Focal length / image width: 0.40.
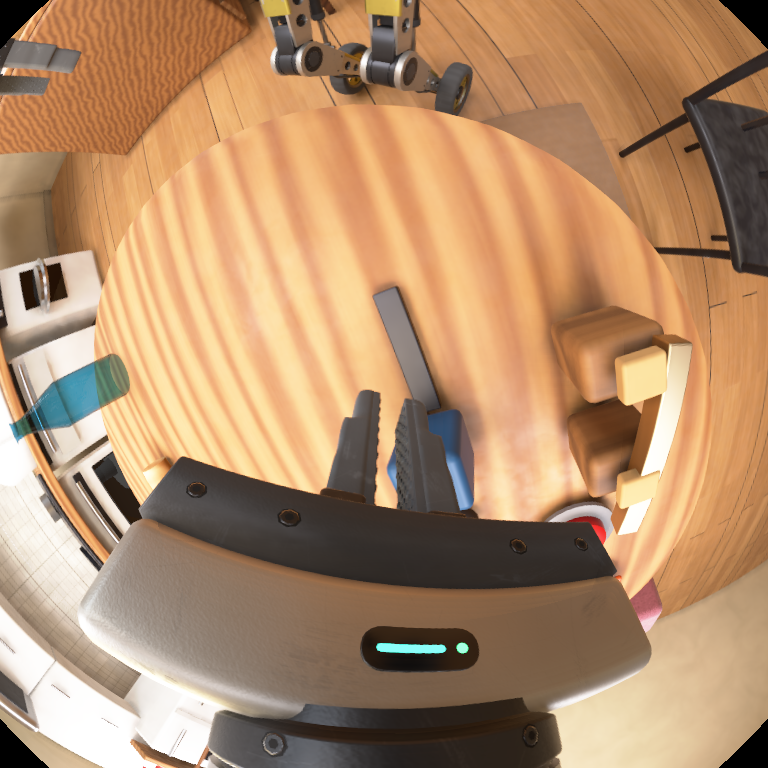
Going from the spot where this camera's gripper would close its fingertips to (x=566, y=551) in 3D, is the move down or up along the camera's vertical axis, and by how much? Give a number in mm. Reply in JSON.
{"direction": "down", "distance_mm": 27}

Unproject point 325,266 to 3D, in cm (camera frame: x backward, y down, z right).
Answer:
(-26.8, -10.9, -5.4)

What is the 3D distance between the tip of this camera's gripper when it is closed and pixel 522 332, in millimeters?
165

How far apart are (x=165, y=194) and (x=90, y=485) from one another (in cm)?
179.5

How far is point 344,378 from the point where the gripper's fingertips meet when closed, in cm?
16.3

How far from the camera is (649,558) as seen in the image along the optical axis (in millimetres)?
306

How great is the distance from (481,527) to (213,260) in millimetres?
360

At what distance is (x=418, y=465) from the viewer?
102 millimetres

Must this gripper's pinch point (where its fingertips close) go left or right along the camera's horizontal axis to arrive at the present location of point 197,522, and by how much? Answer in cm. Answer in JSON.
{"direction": "left", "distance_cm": 3.7}

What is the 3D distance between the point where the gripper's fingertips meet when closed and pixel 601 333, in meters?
0.147

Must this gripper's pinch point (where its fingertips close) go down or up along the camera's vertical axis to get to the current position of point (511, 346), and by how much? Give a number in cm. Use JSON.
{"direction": "up", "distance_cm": 4.7}

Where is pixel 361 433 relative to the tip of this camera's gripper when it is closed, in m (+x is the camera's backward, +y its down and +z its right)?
(0.042, 0.004, -0.010)

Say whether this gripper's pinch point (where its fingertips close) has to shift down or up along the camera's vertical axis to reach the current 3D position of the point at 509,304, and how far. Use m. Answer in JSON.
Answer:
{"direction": "up", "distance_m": 0.082}

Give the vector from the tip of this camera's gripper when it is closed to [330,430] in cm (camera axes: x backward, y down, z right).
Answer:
(-18.6, 3.8, -6.2)

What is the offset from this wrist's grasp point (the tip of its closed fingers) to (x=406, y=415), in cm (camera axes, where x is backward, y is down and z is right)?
(1.9, 0.0, 0.8)

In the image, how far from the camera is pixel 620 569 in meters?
0.326

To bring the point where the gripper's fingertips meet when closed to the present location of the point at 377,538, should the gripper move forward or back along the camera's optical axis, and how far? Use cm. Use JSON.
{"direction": "back", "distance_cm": 9.7}

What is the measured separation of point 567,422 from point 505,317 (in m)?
0.114

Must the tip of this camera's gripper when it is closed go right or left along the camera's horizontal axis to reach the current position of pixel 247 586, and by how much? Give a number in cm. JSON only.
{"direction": "left", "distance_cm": 2.4}

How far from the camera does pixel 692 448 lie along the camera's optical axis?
0.765 feet
